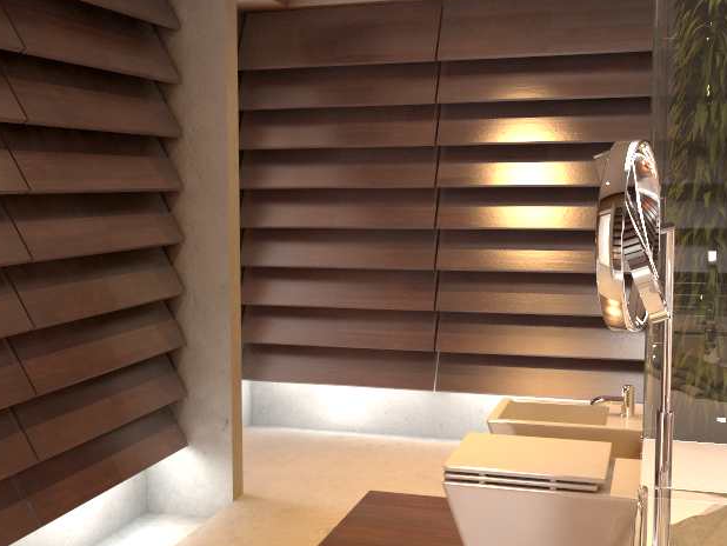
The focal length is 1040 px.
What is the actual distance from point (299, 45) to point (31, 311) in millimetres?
2509

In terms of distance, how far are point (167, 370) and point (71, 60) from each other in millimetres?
1242

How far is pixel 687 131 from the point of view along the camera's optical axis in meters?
2.20

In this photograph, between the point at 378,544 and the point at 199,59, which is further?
the point at 199,59

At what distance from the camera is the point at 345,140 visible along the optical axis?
4905mm

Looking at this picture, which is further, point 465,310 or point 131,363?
point 465,310

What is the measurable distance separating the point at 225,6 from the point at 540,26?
164 centimetres

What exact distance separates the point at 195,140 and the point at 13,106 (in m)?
1.03

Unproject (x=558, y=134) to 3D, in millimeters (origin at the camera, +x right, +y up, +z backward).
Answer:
(848, 604, -4651)

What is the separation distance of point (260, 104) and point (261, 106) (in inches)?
0.7

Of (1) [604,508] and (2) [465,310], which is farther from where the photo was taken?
(2) [465,310]

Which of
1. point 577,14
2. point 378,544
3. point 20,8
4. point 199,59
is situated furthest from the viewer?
point 577,14

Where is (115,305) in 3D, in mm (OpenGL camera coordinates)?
(-789, -103, -3278)

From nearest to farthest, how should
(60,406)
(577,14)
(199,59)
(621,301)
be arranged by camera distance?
(621,301) < (60,406) < (199,59) < (577,14)

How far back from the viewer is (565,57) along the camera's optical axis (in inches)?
185

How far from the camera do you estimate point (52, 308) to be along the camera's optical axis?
9.68 feet

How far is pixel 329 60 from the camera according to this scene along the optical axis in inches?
193

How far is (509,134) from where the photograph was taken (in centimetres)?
471

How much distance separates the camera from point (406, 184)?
4.83 m

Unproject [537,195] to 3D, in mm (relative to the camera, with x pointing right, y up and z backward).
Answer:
(776, 345, -4761)

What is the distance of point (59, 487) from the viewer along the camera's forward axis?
3.03 m

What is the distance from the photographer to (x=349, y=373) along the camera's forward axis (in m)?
5.01

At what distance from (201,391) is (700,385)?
204 centimetres
